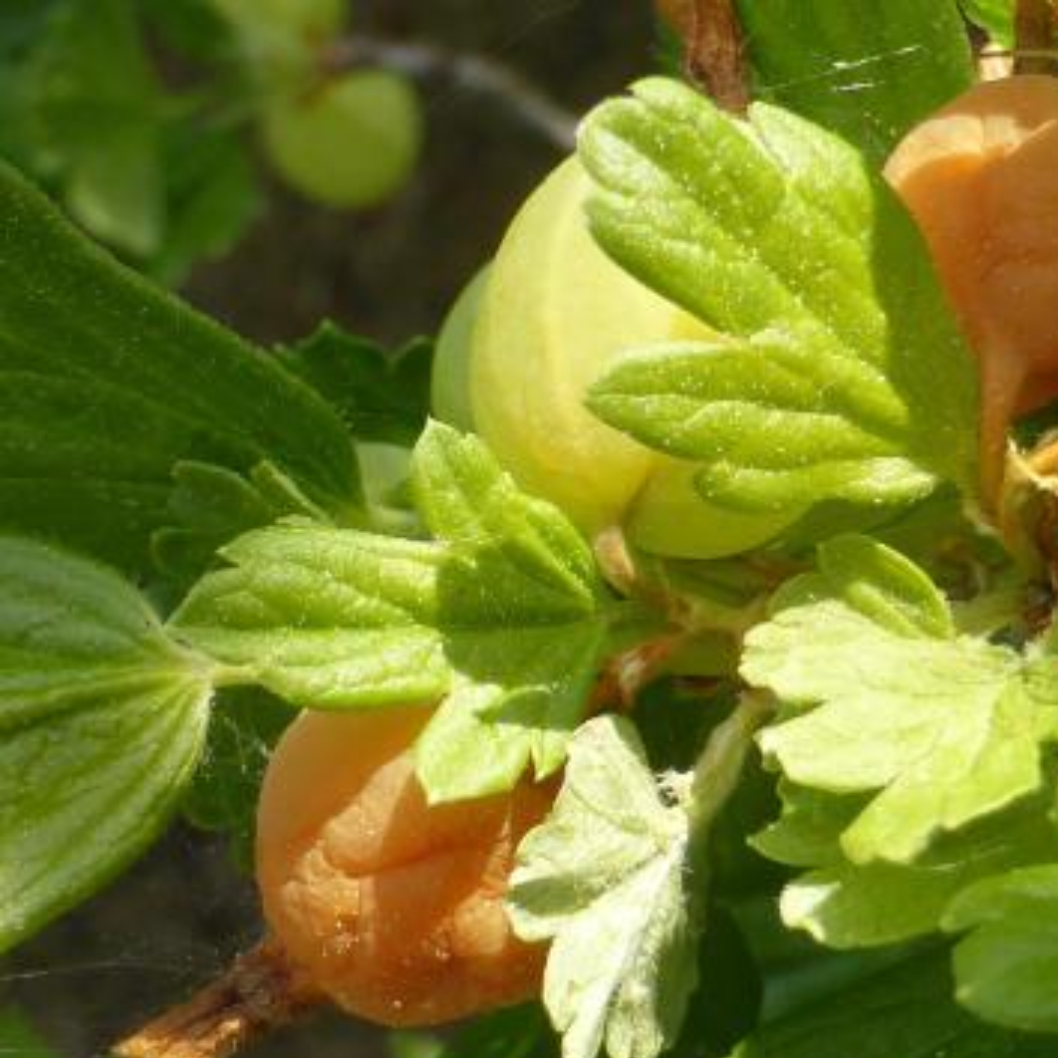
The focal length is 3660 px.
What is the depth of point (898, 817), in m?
0.12
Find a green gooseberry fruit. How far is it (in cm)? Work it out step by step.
Position in the image: (557, 372)
Opposite edges: (512, 225), (664, 554)
Size in the image = √((664 - 512)² + (554 - 225)²) = 362 px
Real size ≈ 1.3 cm
Distance = focal length · real size / size in the image = 3660 · 1.3 / 362 = 13.1 cm
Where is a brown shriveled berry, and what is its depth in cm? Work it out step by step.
Position in the image: (1041, 231)
Opposite edges: (993, 491), (1041, 76)
Size in the image = √((1041 - 993)² + (491 - 76)²) = 418 px
Real size ≈ 1.5 cm
Distance = focal length · real size / size in the image = 3660 · 1.5 / 418 = 13.1 cm
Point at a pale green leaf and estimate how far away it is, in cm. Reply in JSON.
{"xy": [922, 697], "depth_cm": 12.6}
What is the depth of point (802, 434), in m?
0.13
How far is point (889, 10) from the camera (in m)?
0.14
